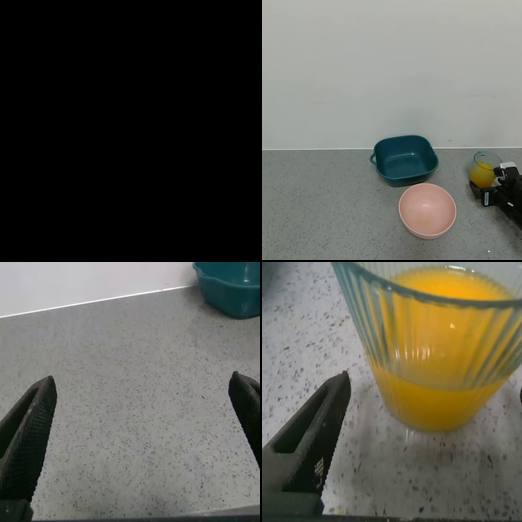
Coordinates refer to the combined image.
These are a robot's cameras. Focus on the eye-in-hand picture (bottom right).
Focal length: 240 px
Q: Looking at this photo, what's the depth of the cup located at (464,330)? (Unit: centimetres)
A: The z-distance from the camera to the cup located at (464,330) is 5.6 centimetres.
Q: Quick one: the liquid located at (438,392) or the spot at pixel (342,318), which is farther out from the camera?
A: Between the spot at pixel (342,318) and the liquid located at (438,392), the more distant from the lens is the spot at pixel (342,318).
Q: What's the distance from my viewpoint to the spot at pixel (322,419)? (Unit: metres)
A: The z-distance from the camera to the spot at pixel (322,419) is 0.094 metres.
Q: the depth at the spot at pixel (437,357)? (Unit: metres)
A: The distance between the lens and the spot at pixel (437,357) is 0.069 metres.
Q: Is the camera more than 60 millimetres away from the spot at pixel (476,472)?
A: Yes.
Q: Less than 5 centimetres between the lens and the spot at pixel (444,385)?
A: No.
